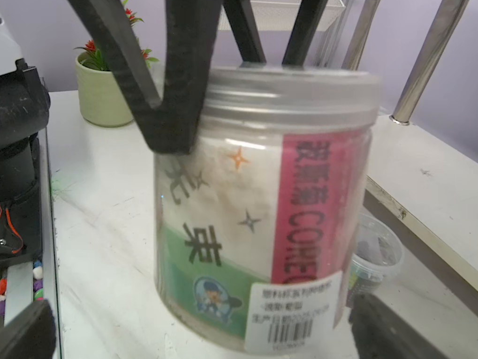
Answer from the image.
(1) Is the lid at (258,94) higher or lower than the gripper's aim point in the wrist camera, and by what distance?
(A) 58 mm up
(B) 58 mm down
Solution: A
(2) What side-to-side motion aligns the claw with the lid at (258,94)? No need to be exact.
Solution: 15 mm right.
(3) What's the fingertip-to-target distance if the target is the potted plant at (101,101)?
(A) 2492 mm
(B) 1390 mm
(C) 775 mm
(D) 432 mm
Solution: D
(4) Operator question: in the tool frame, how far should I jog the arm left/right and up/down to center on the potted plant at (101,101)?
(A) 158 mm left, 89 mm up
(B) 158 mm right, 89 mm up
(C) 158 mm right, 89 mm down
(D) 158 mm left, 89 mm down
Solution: D
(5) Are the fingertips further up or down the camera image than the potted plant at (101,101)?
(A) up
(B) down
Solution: B
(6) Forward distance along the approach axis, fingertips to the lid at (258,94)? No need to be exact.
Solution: 19 mm.
